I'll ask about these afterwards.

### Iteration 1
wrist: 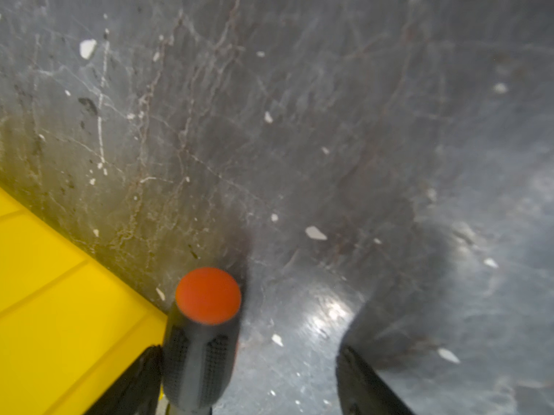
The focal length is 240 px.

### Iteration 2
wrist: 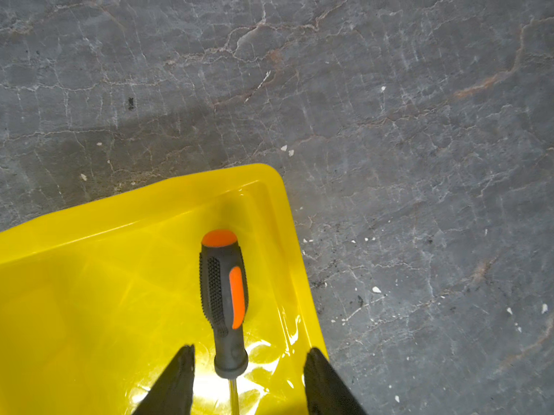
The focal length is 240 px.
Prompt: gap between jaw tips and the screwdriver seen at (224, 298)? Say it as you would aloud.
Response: four centimetres

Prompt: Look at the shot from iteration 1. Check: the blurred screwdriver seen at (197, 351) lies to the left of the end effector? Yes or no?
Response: yes

